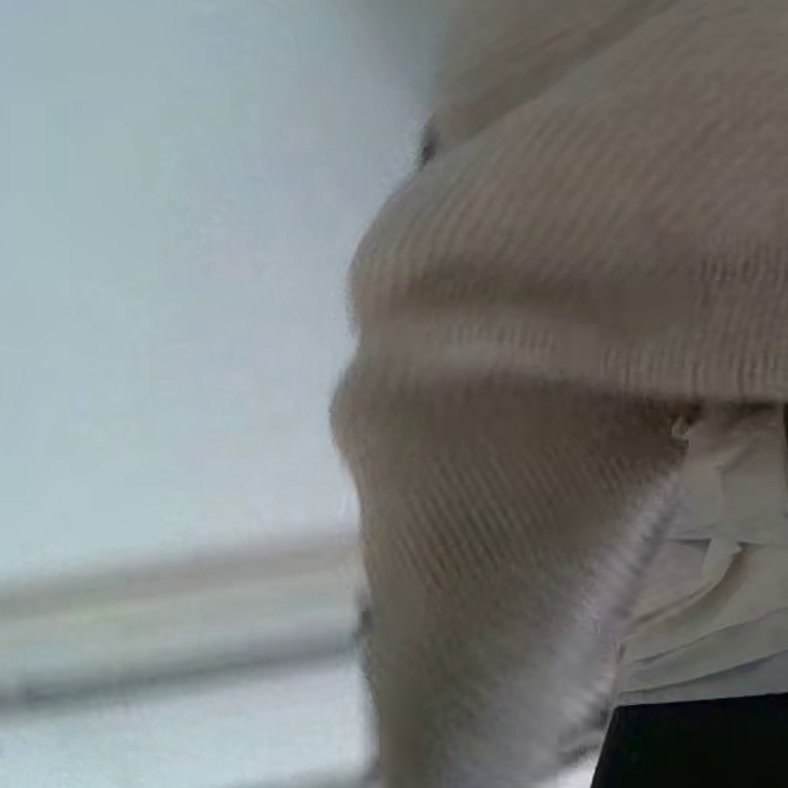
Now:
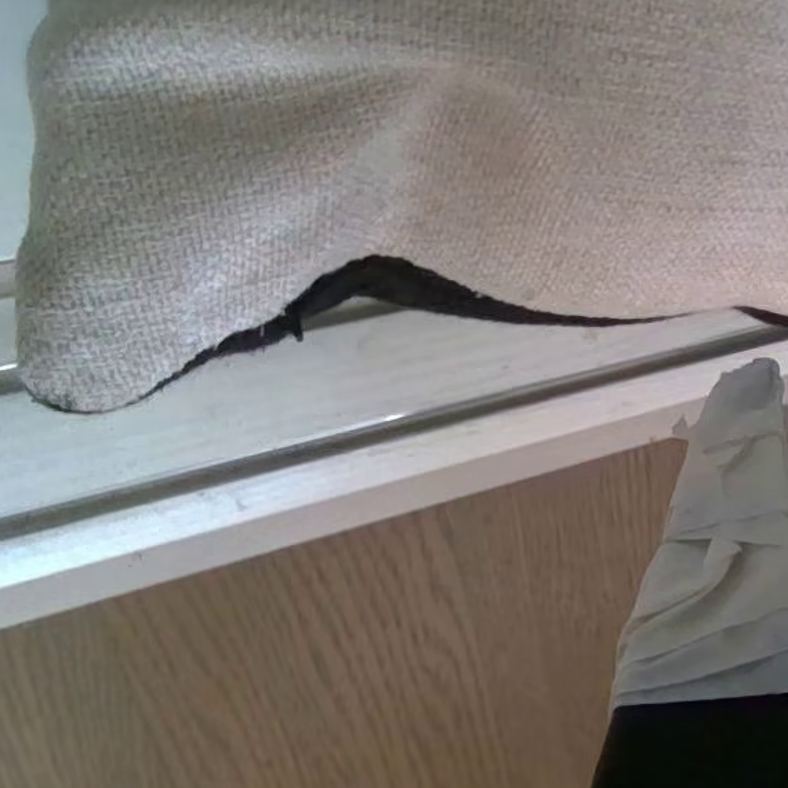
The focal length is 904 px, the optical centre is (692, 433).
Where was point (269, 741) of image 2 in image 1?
out of view
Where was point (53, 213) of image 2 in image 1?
moved
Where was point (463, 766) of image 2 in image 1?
out of view
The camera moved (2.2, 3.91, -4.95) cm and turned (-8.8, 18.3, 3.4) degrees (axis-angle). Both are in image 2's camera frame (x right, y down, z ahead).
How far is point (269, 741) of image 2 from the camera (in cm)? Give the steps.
Match in image 1: out of view, so can't triangulate
Depth ≈ 37.0 cm
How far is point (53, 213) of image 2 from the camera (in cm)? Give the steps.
Match in image 1: it moved, so can't triangulate
Depth ≈ 13.8 cm
